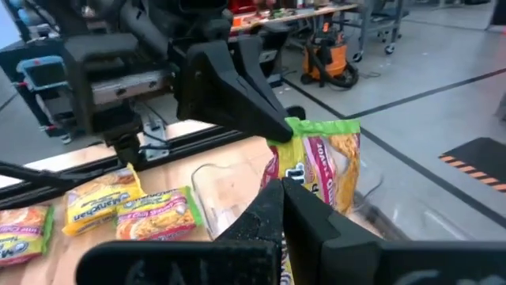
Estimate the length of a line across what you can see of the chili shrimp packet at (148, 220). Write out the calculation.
True size ≈ 13.1 cm
Endpoints: (117, 228), (197, 209)
Size in the image = √((197 - 117)² + (228 - 209)²) = 82 px
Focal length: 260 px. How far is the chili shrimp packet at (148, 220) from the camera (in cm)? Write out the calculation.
Distance from the camera = focal length × true size / size in the image = 260 × 13.1 / 82 = 41.5 cm
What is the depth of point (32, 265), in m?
0.406
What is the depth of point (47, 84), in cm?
202.3
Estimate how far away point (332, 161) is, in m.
0.172
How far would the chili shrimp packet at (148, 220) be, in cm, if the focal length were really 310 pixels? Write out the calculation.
Distance from the camera = focal length × true size / size in the image = 310 × 13.1 / 82 = 49.5 cm
